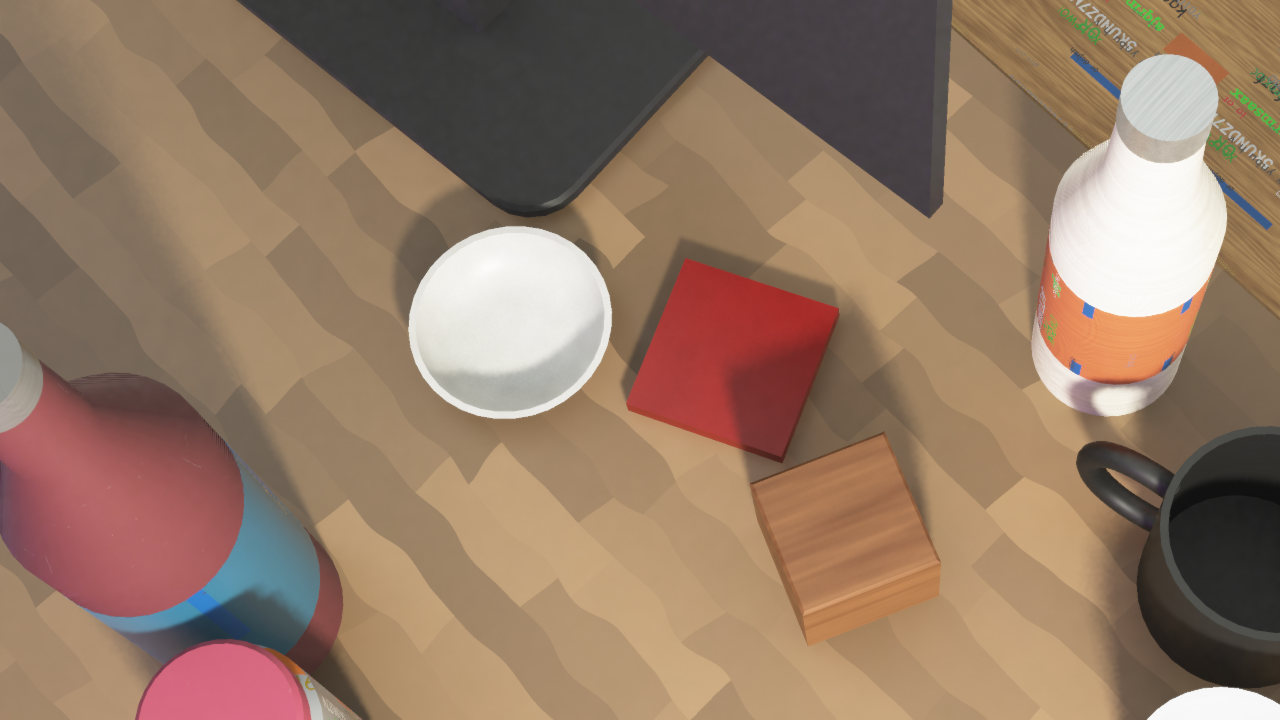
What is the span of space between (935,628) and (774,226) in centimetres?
18.4

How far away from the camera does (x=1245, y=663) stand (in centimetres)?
83.7

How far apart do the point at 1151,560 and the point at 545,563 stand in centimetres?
24.1

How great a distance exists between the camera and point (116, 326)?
0.978 meters

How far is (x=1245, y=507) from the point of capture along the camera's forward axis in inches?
35.29

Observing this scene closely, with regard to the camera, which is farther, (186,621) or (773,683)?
(773,683)

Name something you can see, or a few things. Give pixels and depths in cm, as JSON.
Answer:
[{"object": "mug", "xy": [1206, 551], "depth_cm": 89.2}, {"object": "bowl", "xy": [510, 322], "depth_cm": 95.5}]

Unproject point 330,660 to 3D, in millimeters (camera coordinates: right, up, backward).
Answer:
(-125, -121, -919)

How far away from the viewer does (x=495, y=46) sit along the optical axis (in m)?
0.993

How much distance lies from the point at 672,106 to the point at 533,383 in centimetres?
13.9

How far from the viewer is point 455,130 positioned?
0.981 m

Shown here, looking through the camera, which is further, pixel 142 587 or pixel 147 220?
pixel 147 220

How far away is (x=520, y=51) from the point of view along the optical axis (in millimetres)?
991

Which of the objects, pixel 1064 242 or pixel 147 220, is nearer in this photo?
pixel 1064 242

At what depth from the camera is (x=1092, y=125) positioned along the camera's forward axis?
1.878 metres

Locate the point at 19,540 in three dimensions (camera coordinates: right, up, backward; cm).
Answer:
(-20.1, -5.8, -73.6)

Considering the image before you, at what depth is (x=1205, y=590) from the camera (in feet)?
2.910

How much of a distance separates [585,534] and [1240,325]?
280mm
